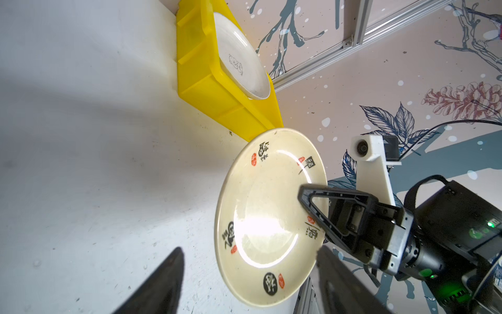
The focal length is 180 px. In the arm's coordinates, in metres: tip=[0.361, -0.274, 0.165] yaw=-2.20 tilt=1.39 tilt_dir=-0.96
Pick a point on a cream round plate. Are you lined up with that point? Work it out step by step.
Cream round plate: pixel (269, 238)
Where the gripper would land if it went straight down: (93, 281)
Gap right in the picture ≈ 0.084 m
Gap up in the picture ≈ 0.035 m
Picture right, in the arm's axes = (cos(yaw), sin(yaw)) = (cos(-2.20), sin(-2.20)) = (-0.589, -0.808)
Picture up, in the arm's axes = (-sin(yaw), cos(yaw)) = (0.808, -0.589)
Move = gap right × picture right + gap up × picture up = 0.084 × (-0.589, -0.808) + 0.035 × (0.808, -0.589) = (-0.021, -0.088) m
Target = tip + move = (0.361, -0.274) + (-0.021, -0.088) = (0.340, -0.362) m
Length of the move = √((-0.021)² + (-0.088)²) = 0.090 m
Lined up (within 0.02 m)? 0.090 ≥ 0.02, so no
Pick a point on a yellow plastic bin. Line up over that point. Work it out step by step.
Yellow plastic bin: pixel (208, 89)
Where the gripper would land if it went straight down: (93, 281)
Gap right in the picture ≈ 0.014 m
Gap up in the picture ≈ 0.255 m
Picture right, in the arm's axes = (cos(yaw), sin(yaw)) = (cos(-2.20), sin(-2.20)) = (-0.589, -0.808)
Picture up, in the arm's axes = (-sin(yaw), cos(yaw)) = (0.808, -0.589)
Move = gap right × picture right + gap up × picture up = 0.014 × (-0.589, -0.808) + 0.255 × (0.808, -0.589) = (0.198, -0.162) m
Target = tip + move = (0.361, -0.274) + (0.198, -0.162) = (0.559, -0.436) m
Length of the move = √(0.198² + (-0.162)²) = 0.256 m
Lined up already (within 0.02 m)? 0.256 ≥ 0.02, so no
